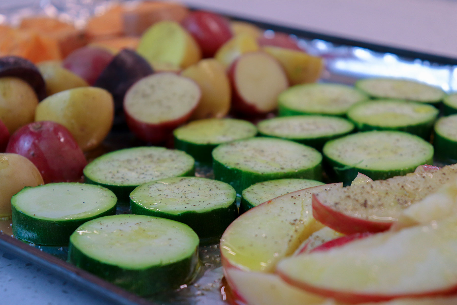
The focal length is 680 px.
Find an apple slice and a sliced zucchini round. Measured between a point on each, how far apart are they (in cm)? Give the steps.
Apple slice: at (270, 231), depth ≈ 24.6 cm
Sliced zucchini round: at (136, 251), depth ≈ 24.0 cm
Offset in the image plane ≈ 4.8 cm
Depth offset = 24.6 - 24.0 = 0.6 cm
Distance = √(offset in the image plane² + depth offset²) = √(4.8² + 0.6²) = 4.8 cm
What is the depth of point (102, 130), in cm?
36.3
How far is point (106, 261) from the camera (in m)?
0.23
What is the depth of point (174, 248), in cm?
24.3
